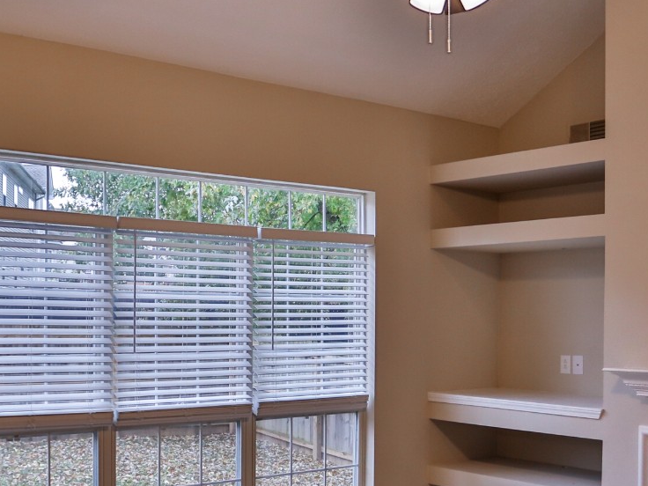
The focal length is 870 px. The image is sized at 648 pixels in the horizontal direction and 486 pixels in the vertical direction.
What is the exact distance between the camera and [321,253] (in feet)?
17.0

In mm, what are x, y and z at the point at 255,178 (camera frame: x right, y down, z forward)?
(-394, -350, 4925)

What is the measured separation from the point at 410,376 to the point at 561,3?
236 cm

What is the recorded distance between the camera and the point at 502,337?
6075 mm

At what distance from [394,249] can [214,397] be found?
1.55 metres

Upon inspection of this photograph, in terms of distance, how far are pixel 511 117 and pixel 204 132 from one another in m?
2.37

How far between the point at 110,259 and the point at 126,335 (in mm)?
398

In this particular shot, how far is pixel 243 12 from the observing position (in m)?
4.44

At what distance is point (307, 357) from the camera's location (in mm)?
5079

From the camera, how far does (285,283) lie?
501 cm

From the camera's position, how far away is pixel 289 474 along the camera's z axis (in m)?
5.02

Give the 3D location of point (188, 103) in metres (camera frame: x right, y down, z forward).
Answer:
(-0.73, -0.73, 4.70)

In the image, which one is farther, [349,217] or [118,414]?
[349,217]

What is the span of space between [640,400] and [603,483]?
505 mm

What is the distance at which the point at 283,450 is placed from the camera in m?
5.00

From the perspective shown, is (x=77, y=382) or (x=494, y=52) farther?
(x=494, y=52)

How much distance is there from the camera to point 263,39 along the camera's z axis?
4.67m

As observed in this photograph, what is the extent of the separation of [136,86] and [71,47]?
0.37m

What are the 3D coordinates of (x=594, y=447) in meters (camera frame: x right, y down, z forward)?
(1.73, 1.33, 5.55)

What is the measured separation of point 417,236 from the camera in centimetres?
564

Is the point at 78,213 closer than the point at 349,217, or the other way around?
the point at 78,213
